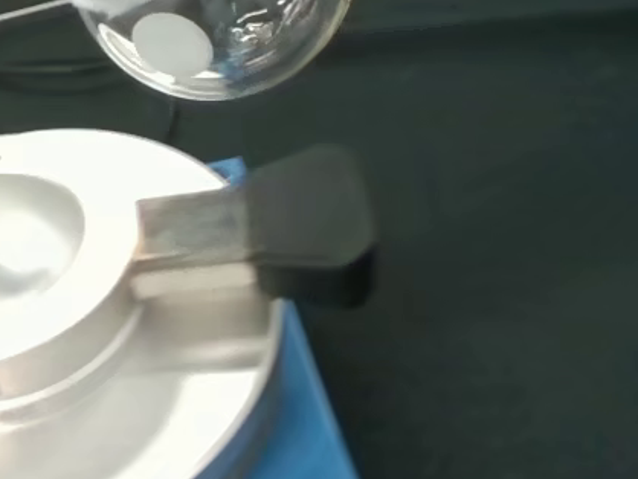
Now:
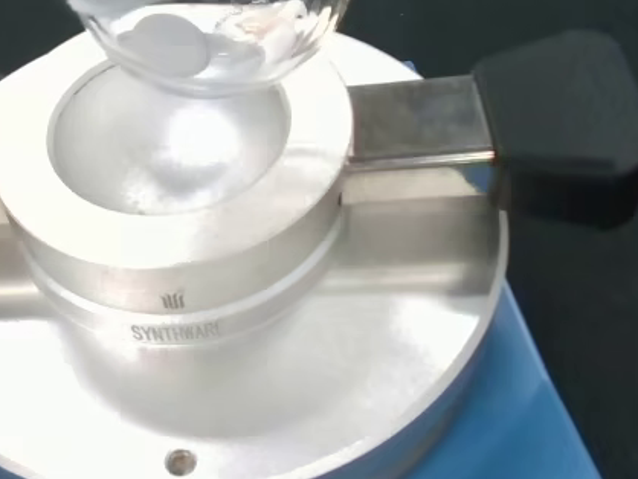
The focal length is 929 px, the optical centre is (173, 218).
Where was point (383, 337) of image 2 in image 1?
[174, 409]
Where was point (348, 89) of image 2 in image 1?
[137, 202]
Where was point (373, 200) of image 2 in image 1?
[165, 292]
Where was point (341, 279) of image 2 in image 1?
[142, 362]
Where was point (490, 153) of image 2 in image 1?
[249, 250]
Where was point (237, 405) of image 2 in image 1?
[49, 476]
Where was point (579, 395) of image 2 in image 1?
[399, 441]
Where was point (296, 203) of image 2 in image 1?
[89, 302]
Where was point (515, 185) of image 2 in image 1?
[272, 275]
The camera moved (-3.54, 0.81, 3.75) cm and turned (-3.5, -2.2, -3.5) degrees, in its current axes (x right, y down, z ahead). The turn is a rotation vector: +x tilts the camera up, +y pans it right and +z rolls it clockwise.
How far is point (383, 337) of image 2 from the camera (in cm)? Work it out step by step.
Match in image 1: (174, 409)
Lens distortion: small
Without the rotation = (174, 409) rotated by (3.5, 2.2, 3.5) degrees = (200, 351)
Disparity in x = 200 − 383 = -183 px
Pixels from centre = 200 − 173 = 27 px
Depth = (focal length × move right − pixels from centre × move ahead) ÷ disparity = (929 × (-3.54) − 27 × 3.75) ÷ (-183) = (-3288.66 − 101.25) ÷ (-183) = -3389.91 ÷ (-183) = 18.5 cm
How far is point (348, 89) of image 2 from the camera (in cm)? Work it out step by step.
Match in image 1: (137, 202)
Lens distortion: small
Without the rotation = (137, 202) rotated by (3.5, 2.2, 3.5) degrees = (175, 144)
Disparity in x = 175 − 348 = -173 px
Pixels from centre = 175 − 173 = 2 px
Depth = (focal length × move right − pixels from centre × move ahead) ÷ disparity = (929 × (-3.54) − 2 × 3.75) ÷ (-173) = (-3288.66 − 7.5) ÷ (-173) = -3296.16 ÷ (-173) = 19.1 cm
